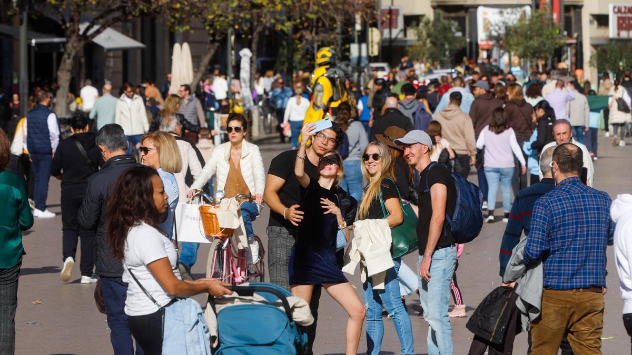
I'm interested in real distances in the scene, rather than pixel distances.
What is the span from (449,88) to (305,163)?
35.1 metres

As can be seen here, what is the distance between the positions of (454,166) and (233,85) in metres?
29.0

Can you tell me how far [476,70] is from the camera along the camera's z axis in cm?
5534

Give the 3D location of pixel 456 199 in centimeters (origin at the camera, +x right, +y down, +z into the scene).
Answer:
(90, 14, 1326)

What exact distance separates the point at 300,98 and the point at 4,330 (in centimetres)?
3585

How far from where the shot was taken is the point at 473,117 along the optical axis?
1328 inches

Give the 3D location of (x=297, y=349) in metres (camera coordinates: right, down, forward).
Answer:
(-0.09, 0.88, 10.56)

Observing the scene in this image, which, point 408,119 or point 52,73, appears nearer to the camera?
point 408,119

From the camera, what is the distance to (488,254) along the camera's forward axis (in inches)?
927

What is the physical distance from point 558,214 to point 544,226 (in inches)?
4.2

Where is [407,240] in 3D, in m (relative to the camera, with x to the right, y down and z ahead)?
(0.63, 0.43, 14.22)

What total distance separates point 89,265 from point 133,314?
10.2 meters

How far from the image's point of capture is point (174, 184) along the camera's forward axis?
1500 cm

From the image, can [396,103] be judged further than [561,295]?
Yes

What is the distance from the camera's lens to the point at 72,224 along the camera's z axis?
2104 cm

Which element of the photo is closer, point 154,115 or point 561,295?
point 561,295

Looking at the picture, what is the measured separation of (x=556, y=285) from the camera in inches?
455

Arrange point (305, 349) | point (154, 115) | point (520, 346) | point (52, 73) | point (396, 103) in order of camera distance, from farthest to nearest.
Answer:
point (52, 73) → point (154, 115) → point (396, 103) → point (520, 346) → point (305, 349)

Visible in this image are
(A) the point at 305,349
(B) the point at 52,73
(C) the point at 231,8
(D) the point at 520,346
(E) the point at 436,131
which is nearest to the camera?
(A) the point at 305,349

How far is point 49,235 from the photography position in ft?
89.1

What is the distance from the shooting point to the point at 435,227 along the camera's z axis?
13.0 meters

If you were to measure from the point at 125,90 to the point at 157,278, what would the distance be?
27824mm

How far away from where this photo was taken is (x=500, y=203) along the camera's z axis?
33.0m
